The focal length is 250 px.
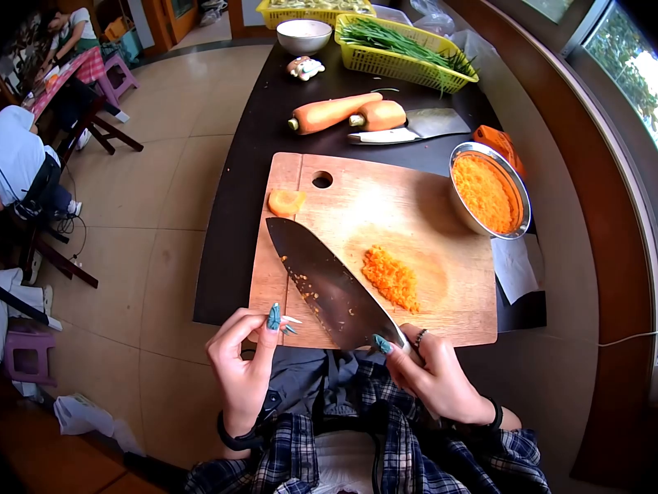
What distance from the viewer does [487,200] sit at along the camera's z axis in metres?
0.314

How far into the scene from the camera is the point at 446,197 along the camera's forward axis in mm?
354

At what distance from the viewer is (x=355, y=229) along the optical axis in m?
0.319

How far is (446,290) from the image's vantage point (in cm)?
31.0

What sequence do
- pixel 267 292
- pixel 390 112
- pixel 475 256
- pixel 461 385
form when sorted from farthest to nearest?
pixel 390 112 → pixel 475 256 → pixel 267 292 → pixel 461 385

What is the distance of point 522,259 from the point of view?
1.152 feet

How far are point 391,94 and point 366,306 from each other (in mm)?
447

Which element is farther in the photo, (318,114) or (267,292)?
(318,114)

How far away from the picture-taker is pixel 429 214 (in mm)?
341

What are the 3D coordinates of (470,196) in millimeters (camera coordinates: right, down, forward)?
(202, -74, 316)

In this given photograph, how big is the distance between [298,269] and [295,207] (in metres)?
0.084

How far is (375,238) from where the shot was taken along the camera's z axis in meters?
0.321

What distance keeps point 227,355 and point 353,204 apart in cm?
23.9

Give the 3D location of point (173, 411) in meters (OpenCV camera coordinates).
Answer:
(-0.751, 0.783, 0.848)

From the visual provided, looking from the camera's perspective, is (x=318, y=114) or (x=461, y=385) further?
(x=318, y=114)

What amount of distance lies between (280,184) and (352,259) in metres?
0.139

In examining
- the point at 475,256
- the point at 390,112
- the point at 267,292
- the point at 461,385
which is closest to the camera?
the point at 461,385

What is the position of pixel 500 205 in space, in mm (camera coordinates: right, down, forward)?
(266, -67, 323)

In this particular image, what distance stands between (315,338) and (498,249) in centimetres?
33.0

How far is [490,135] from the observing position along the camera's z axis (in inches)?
15.43

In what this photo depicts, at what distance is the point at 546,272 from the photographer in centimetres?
35.6

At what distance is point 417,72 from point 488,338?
538 millimetres

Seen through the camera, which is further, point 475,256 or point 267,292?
point 475,256
